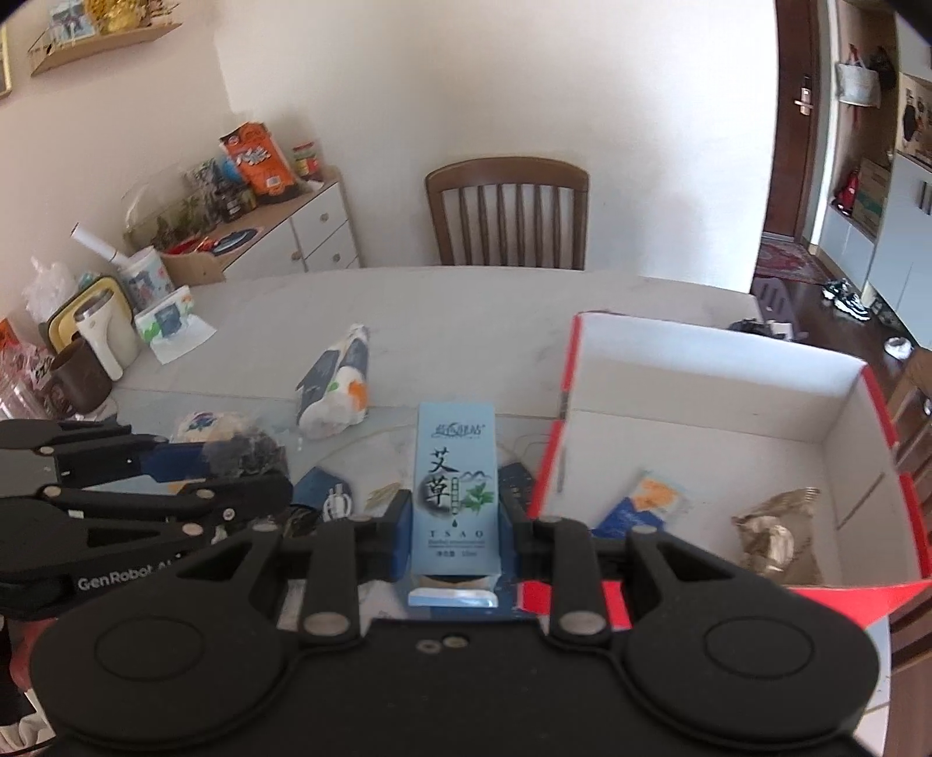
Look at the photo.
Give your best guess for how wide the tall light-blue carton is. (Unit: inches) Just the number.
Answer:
1
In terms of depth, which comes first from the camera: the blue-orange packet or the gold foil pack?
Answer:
gold foil pack
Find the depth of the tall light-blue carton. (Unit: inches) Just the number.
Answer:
5
